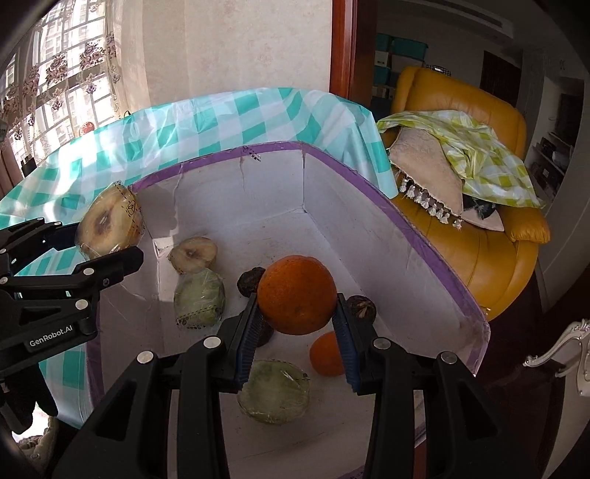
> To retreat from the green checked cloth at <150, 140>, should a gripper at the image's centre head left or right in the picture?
right
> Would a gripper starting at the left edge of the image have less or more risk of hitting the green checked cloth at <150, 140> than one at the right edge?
more
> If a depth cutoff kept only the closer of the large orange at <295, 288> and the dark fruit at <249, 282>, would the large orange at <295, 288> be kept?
yes
